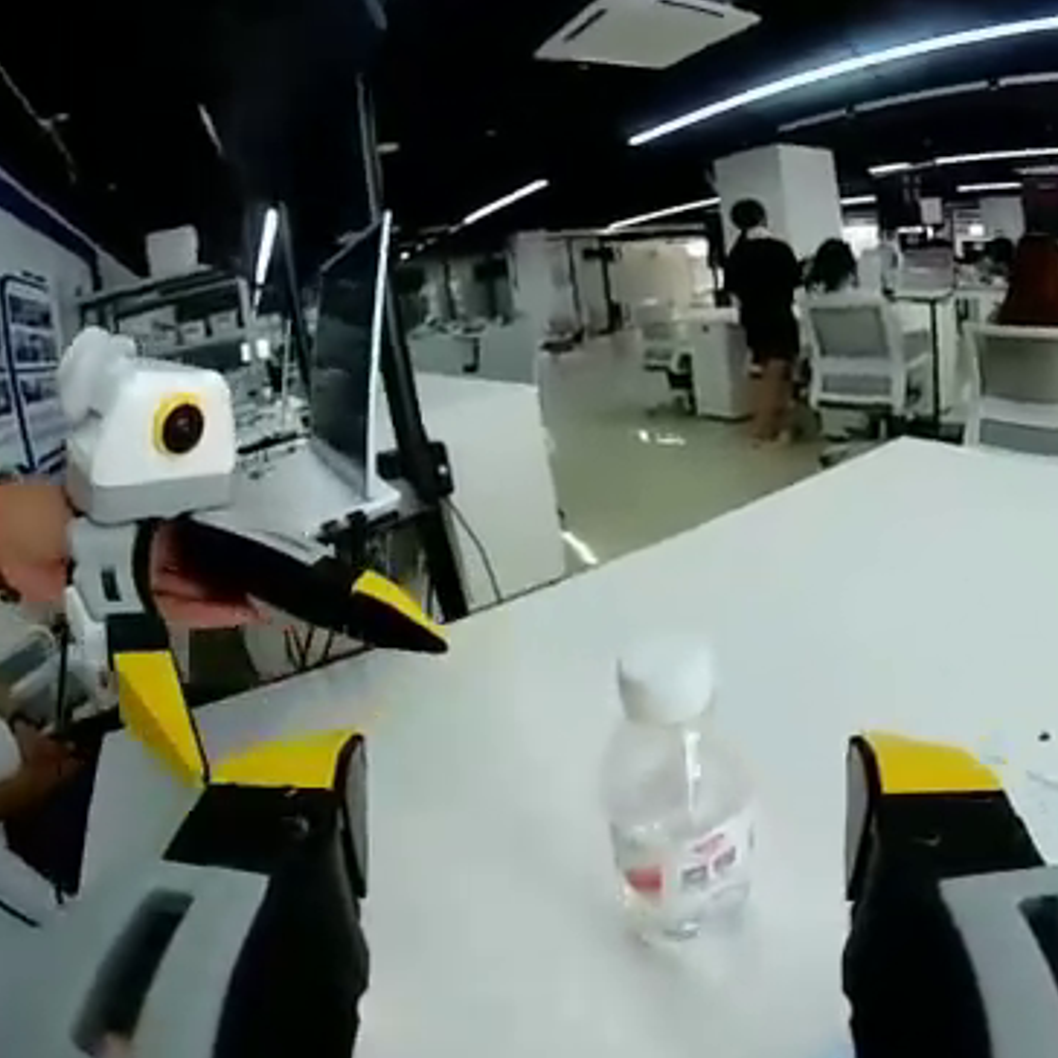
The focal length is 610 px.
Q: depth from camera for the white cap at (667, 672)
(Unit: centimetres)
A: Around 19.0 cm
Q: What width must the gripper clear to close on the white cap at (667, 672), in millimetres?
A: Around 31 mm
